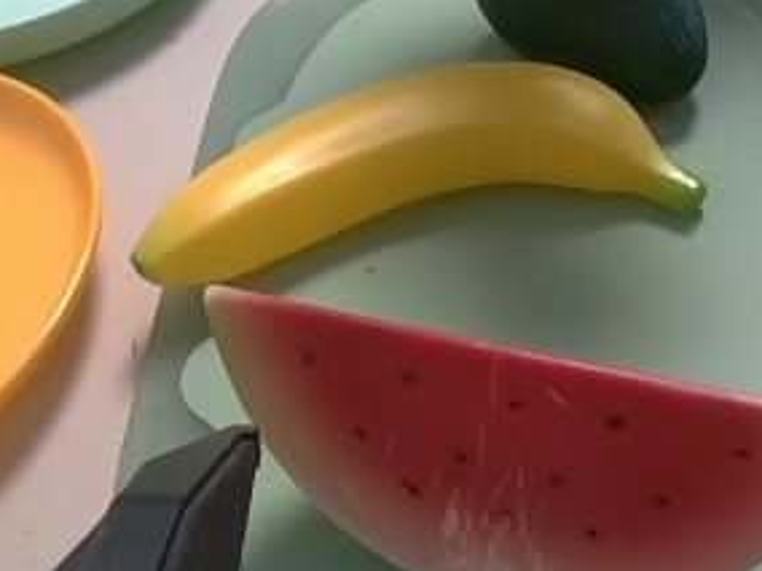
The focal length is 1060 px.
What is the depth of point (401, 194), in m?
0.287
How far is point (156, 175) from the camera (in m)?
0.326
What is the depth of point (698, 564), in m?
0.198
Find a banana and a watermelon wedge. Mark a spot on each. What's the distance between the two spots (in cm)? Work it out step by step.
Banana: at (441, 130), depth ≈ 27.9 cm
Watermelon wedge: at (529, 478), depth ≈ 19.8 cm
Offset across the image ≈ 9.0 cm
Depth offset = 27.9 - 19.8 = 8.1 cm
Distance = √(offset across the image² + depth offset²) = √(9.0² + 8.1²) = 12.1 cm
